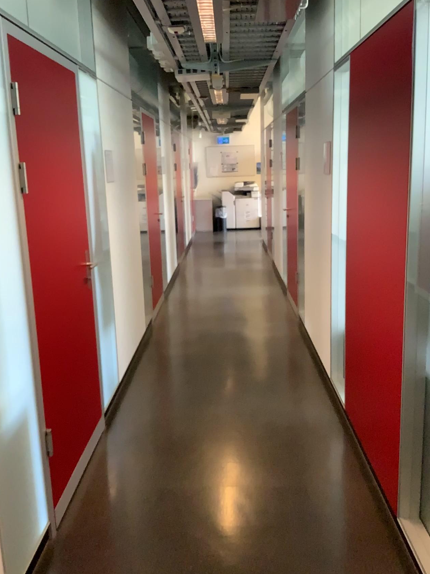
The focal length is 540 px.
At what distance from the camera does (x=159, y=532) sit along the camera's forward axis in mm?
2435

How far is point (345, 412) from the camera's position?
3405mm

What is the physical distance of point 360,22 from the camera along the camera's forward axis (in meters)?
3.25

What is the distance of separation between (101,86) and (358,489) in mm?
2844

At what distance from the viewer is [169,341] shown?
497cm

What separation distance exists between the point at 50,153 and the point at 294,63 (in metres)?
3.11

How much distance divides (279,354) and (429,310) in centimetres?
254

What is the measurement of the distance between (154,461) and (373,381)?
1.25 metres

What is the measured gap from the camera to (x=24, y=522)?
2124mm

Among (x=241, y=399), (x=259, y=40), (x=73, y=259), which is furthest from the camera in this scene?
(x=241, y=399)

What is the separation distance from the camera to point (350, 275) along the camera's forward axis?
114 inches

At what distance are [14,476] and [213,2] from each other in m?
2.05

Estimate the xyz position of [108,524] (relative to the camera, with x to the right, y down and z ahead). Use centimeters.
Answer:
(-48, 107, 249)

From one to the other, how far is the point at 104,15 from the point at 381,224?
2.32 meters

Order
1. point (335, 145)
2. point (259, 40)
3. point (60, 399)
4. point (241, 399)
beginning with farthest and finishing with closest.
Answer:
point (241, 399), point (335, 145), point (259, 40), point (60, 399)

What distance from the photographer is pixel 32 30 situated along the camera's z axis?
10.7 feet

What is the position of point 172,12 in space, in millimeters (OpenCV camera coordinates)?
(-207, -1334, 2594)

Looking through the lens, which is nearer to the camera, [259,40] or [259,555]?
[259,555]

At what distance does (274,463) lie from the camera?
2946mm

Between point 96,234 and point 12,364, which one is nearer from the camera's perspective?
point 12,364

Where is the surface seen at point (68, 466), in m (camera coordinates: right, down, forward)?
(-0.72, 0.87, 2.68)

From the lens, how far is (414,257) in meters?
2.14

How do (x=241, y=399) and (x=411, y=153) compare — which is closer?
(x=411, y=153)
